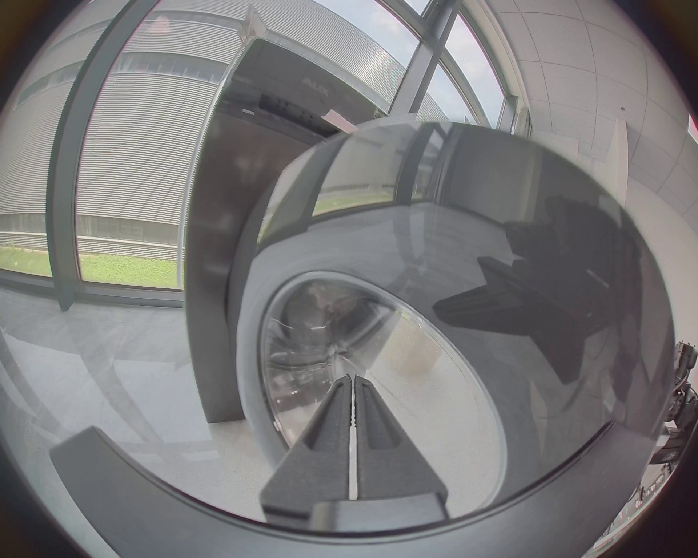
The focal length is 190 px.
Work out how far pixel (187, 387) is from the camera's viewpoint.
0.449 m

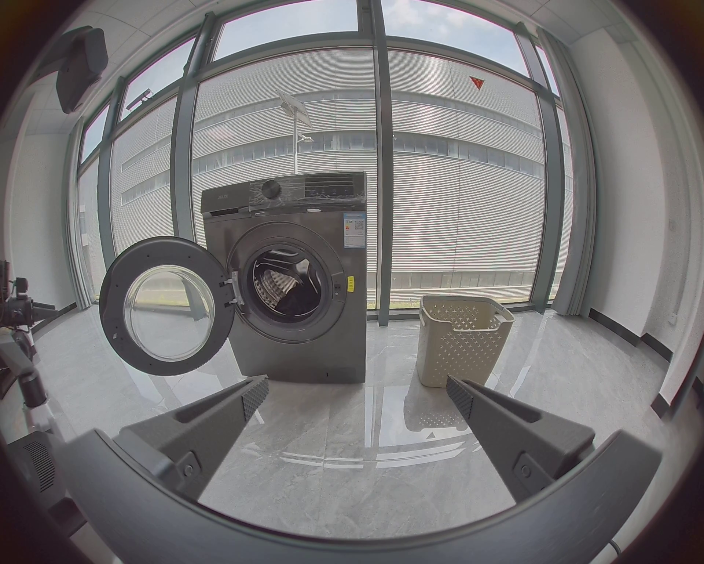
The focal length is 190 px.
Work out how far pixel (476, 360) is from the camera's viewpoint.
0.662 m

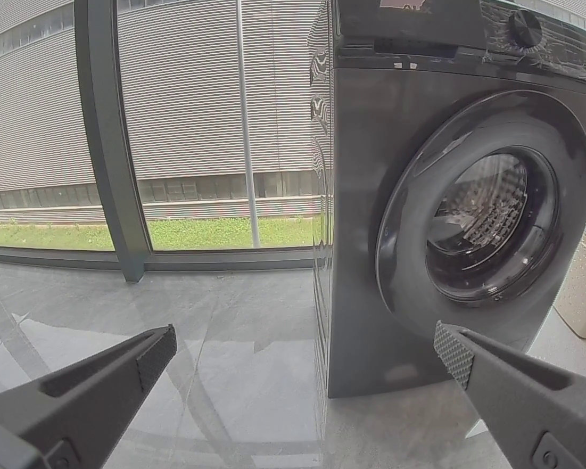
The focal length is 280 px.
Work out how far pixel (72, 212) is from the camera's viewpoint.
1.121 m

